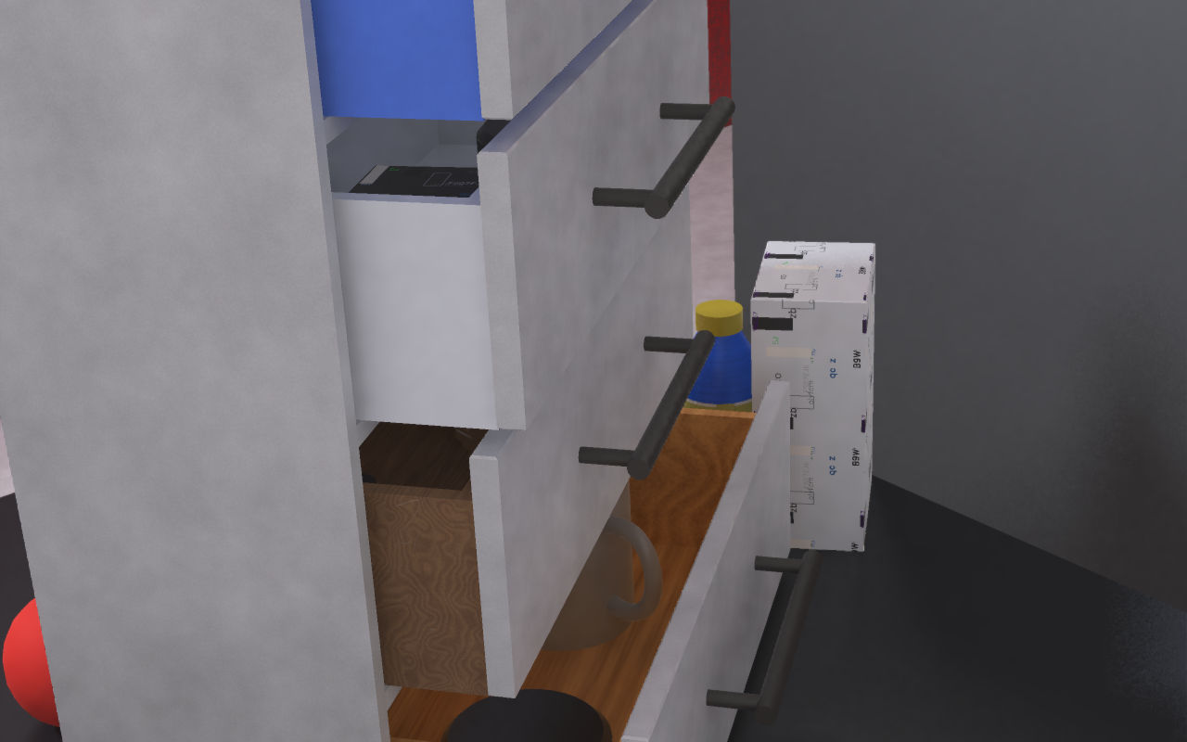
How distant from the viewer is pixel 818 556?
1024mm

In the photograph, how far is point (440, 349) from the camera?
738 millimetres

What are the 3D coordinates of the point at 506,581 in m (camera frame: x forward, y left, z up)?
(0.773, 0.036, -0.086)

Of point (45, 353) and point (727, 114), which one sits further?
point (727, 114)

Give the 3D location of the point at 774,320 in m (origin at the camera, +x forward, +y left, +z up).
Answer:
(1.117, -0.107, 0.030)

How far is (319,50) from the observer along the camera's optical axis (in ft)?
2.29

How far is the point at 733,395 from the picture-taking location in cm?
118.9

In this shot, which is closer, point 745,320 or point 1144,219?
point 1144,219

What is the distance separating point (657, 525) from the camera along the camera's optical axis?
1.16m

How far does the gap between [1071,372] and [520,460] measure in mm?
771

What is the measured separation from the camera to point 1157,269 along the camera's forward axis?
53.19 inches

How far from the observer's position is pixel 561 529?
2.792 ft

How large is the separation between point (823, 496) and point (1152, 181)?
1.223 feet

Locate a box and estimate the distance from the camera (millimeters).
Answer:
(824, 378), 1127 millimeters

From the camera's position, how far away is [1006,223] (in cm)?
144.8

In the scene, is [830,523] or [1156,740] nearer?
[1156,740]

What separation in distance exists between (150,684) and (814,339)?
0.46 meters

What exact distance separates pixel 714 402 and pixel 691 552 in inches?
3.90
